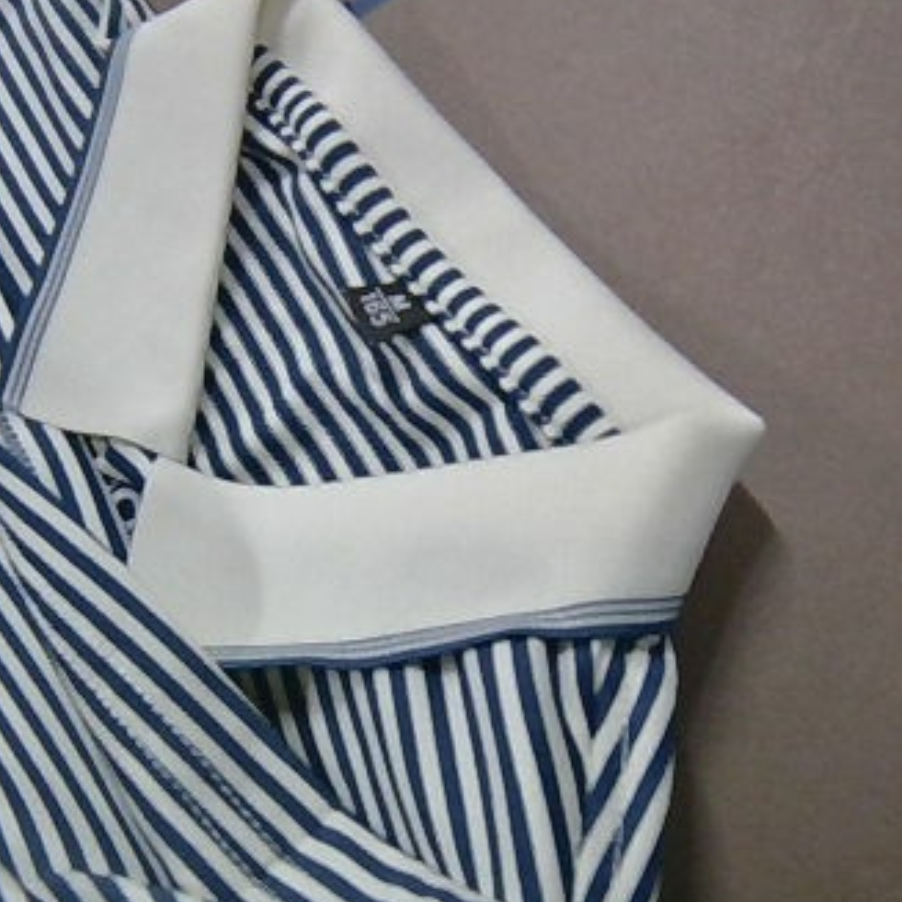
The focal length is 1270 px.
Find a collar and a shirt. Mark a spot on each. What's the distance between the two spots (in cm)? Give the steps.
Collar: at (569, 539), depth ≈ 23.0 cm
Shirt: at (117, 682), depth ≈ 24.9 cm
Gap in the image plane ≈ 9.0 cm
Depth gap = 24.9 − 23.0 = 1.9 cm
Distance = √(gap in the image plane² + depth gap²) = √(9.0² + 1.9²) = 9.2 cm
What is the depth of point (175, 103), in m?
0.29
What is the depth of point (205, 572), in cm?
25.7
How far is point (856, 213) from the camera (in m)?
0.25
